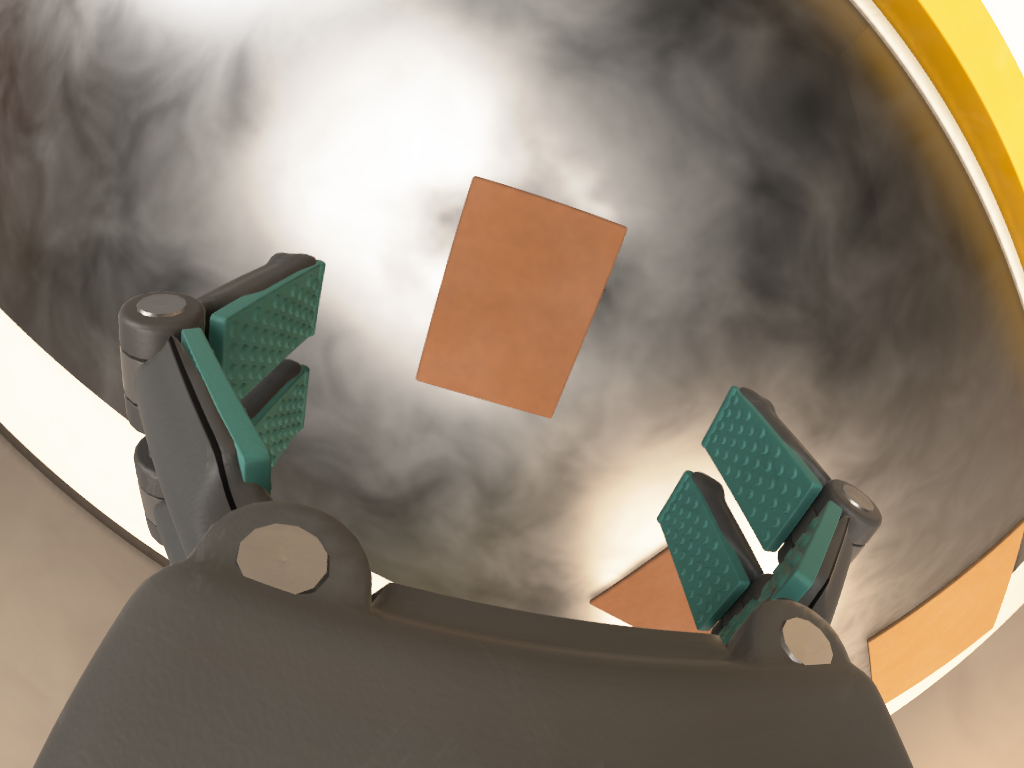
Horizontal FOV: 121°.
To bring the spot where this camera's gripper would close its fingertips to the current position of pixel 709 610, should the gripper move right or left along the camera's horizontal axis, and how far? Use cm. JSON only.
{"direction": "right", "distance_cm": 4.9}

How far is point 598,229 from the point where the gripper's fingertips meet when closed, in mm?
106

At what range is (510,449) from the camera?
9.88 inches

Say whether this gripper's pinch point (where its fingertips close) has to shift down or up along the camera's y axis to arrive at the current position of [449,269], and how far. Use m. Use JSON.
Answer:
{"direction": "up", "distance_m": 0.056}

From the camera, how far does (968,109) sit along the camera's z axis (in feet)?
0.460

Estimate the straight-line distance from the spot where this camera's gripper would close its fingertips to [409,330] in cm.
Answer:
10.9

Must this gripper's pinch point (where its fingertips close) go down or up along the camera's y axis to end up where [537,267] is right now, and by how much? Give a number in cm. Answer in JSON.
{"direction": "up", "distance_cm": 5.7}

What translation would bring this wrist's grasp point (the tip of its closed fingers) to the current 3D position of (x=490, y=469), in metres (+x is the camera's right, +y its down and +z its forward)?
(-0.012, 0.040, 0.128)

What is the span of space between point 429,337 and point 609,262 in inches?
3.47

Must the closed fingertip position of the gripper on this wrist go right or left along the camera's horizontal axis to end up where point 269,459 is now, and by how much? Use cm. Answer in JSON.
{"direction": "left", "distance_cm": 2.7}

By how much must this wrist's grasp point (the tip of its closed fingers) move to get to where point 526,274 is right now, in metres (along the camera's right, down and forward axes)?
(0.006, -0.054, 0.078)

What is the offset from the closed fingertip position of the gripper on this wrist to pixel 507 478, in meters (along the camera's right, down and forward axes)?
(-0.003, 0.045, 0.130)

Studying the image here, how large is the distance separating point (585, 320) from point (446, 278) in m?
0.065

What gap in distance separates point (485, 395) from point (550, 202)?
0.314 feet

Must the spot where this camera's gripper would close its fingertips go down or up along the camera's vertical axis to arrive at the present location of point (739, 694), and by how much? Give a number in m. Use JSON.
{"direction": "down", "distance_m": 0.022}

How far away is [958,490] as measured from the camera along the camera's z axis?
27.8 centimetres

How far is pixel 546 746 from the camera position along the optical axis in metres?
0.027

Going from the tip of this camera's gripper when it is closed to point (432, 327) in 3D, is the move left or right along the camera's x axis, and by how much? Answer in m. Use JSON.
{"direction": "left", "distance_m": 0.036}

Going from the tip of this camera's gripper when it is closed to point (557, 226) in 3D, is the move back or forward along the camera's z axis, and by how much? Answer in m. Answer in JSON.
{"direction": "forward", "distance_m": 0.068}

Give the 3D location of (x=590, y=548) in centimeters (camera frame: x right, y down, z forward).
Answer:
(4.8, 10.2, 28.4)
